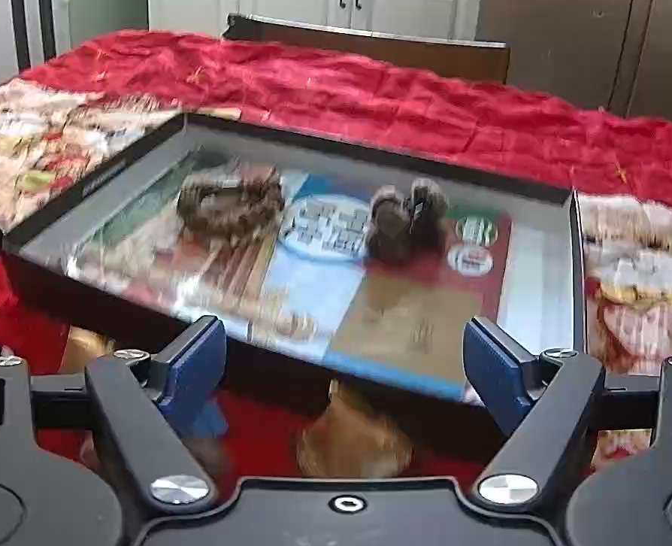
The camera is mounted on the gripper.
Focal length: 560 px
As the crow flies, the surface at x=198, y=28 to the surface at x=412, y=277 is 201.4 centimetres.
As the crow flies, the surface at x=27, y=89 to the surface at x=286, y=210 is 40.6 centimetres.
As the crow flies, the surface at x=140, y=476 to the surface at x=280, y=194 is 32.7 centimetres.
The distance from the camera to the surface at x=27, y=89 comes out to 56.2 centimetres.
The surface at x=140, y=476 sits 6.2 centimetres from the camera.
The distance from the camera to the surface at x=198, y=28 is 201.2 centimetres.
